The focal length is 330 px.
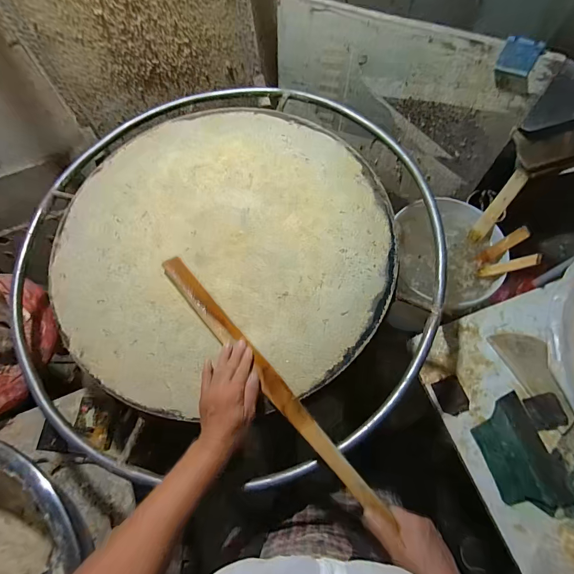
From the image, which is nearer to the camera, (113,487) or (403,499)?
(113,487)

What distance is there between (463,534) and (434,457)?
0.206 m

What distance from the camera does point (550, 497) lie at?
61.6 centimetres

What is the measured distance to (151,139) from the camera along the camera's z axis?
72.6 cm

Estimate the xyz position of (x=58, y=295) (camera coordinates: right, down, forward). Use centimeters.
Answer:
(-41.1, 1.5, 59.5)

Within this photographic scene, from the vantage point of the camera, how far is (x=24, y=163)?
915 mm

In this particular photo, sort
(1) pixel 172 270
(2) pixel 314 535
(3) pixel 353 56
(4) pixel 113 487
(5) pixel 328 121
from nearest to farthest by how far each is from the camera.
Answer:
(2) pixel 314 535, (1) pixel 172 270, (4) pixel 113 487, (3) pixel 353 56, (5) pixel 328 121

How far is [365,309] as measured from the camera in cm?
56.8

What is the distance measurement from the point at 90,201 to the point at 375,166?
0.763 meters

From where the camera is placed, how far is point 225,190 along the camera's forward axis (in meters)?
0.658

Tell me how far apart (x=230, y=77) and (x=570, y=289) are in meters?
0.979

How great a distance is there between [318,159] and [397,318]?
581 millimetres

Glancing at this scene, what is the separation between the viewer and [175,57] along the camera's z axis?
811 mm

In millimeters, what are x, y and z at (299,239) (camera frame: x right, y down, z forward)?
(23, -87, 612)

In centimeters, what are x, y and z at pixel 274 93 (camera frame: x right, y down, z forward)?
(-3.1, -47.4, 81.1)

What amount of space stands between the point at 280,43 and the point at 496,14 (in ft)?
2.755

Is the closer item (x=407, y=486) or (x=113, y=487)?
(x=113, y=487)

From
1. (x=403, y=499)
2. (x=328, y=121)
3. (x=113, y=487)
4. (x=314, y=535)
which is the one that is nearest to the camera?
(x=314, y=535)

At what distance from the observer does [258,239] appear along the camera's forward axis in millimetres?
613

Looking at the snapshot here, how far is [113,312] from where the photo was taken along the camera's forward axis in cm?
57.4

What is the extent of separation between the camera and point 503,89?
72.5 cm

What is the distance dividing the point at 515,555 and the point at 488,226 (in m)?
0.666

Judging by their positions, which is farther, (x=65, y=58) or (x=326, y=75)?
(x=326, y=75)
